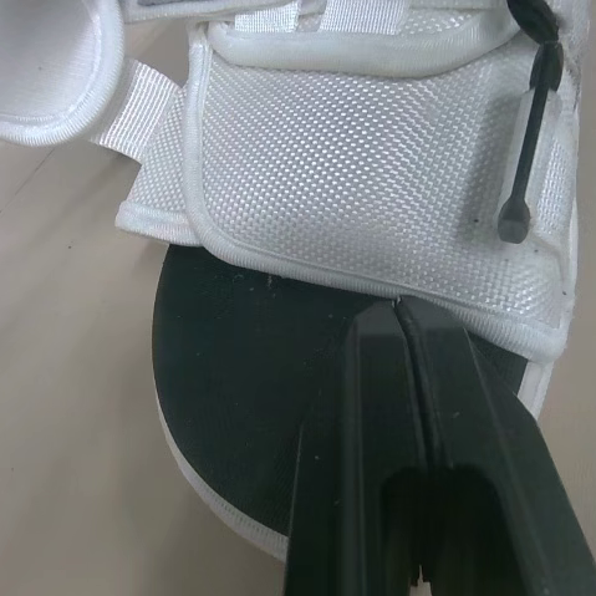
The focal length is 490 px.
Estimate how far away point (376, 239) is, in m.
0.092
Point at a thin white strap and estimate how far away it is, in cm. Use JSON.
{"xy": [144, 96], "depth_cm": 13.0}
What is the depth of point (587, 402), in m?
0.101
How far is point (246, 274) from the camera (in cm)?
11.9
